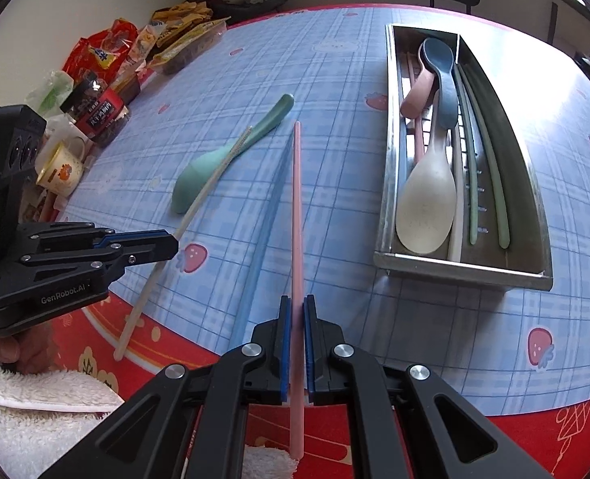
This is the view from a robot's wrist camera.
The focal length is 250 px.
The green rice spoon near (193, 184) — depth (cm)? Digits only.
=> 19.0
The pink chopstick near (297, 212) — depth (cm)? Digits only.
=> 15.4
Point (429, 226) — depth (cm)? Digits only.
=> 12.9
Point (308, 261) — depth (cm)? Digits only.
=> 15.3
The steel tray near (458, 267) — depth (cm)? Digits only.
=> 8.8
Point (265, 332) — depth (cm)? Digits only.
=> 9.4
